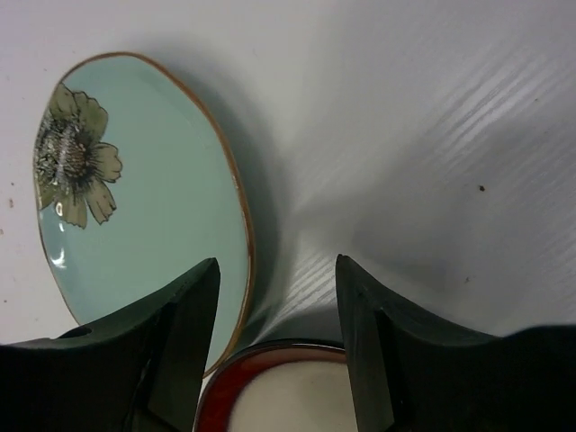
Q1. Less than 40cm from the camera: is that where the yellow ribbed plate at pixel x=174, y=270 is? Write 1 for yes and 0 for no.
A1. no yellow ribbed plate visible

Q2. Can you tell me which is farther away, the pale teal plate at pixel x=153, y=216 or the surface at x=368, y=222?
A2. the pale teal plate at pixel x=153, y=216

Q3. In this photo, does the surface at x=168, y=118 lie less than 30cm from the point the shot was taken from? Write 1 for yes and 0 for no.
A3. 1

